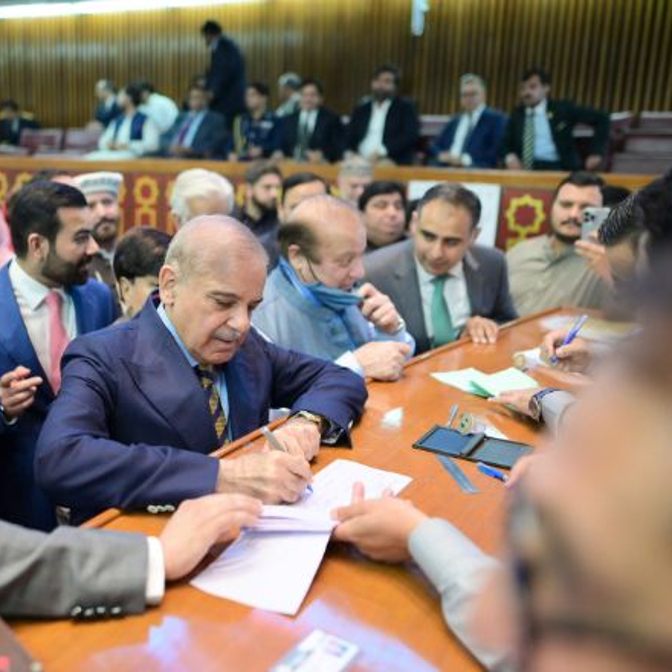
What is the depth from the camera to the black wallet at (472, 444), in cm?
189.5
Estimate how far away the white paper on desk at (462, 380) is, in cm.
255.3
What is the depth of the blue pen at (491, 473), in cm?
174.1
